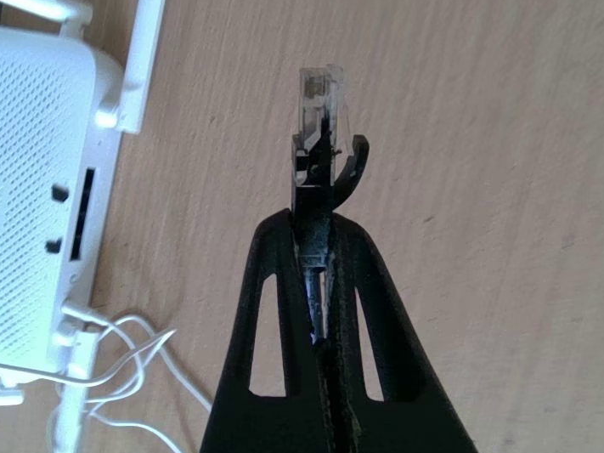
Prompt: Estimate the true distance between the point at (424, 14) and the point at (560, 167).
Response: About 3.6 in

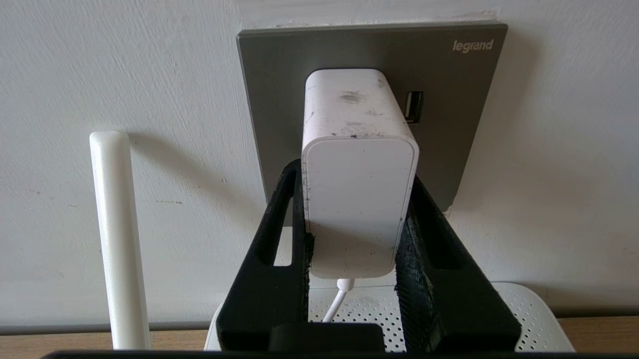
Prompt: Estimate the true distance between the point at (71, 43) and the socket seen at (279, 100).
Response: About 3.2 in

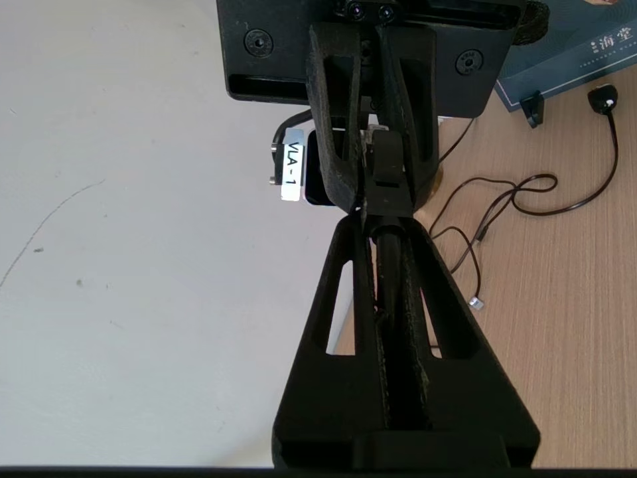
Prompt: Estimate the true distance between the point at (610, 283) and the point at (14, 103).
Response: About 22.6 in

